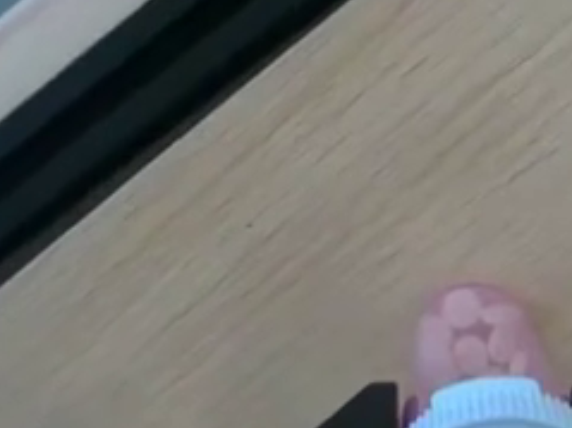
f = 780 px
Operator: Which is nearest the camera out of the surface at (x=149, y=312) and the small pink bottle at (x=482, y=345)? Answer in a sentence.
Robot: Of the surface at (x=149, y=312) and the small pink bottle at (x=482, y=345), the one in front from the camera's view is the small pink bottle at (x=482, y=345).
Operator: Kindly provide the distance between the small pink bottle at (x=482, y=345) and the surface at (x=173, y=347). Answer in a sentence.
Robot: The 3D distance between the small pink bottle at (x=482, y=345) and the surface at (x=173, y=347) comes to 5.9 centimeters.
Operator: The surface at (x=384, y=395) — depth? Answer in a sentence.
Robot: Looking through the camera, the surface at (x=384, y=395) is about 9.9 centimeters away.
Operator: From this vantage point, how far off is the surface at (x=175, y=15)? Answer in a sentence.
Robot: The surface at (x=175, y=15) has a depth from the camera of 17.4 centimeters.
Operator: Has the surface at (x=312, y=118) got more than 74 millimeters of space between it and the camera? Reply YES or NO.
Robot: YES.
